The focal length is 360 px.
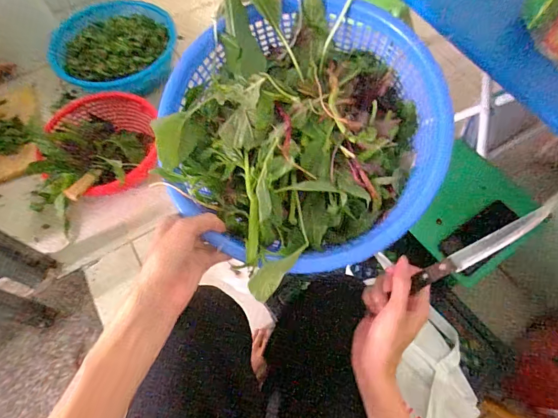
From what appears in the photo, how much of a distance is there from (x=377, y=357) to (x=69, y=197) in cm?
83.9

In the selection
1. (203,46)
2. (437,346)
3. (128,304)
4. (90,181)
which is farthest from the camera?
(90,181)

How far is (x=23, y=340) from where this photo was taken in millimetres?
931

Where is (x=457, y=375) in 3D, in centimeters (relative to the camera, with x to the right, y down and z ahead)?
(30.2, 28.0, 61.0)

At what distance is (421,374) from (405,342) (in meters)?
0.270

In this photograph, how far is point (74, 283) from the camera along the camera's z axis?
0.985 m

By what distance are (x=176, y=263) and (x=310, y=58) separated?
327 mm

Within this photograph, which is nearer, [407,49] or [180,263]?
[180,263]

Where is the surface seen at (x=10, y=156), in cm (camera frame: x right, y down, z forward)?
(-87.5, -17.2, 120.9)

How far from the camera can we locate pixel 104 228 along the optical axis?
3.520 feet

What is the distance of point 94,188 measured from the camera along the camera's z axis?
1.044 m

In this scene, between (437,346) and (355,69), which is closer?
(355,69)

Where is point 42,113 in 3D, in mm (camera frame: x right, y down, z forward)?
(-820, -332, 1286)

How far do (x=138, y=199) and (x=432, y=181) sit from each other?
91.1 cm

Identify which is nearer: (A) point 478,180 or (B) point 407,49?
(B) point 407,49

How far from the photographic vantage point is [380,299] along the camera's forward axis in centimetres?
41.1

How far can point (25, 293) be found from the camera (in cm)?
95.4

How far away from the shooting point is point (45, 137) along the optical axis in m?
1.037

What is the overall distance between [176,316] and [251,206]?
0.439 ft

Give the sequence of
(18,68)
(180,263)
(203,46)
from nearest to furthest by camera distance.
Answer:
(180,263), (203,46), (18,68)

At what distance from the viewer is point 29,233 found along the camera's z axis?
111.7cm

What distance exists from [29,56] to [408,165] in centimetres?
162.2

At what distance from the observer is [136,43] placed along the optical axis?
124.1 cm
